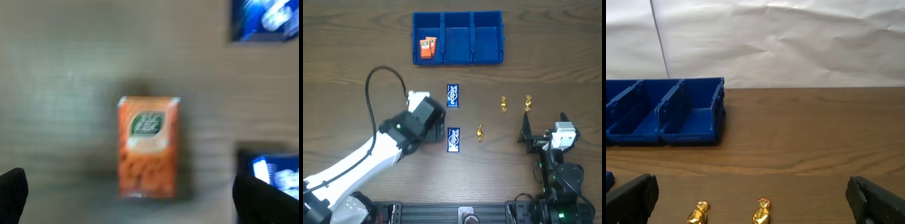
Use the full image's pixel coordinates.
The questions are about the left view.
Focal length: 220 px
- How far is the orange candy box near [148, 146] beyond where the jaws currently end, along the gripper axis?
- Something like 1.2 inches.
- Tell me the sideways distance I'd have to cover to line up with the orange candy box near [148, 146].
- 0.4 inches right or so.
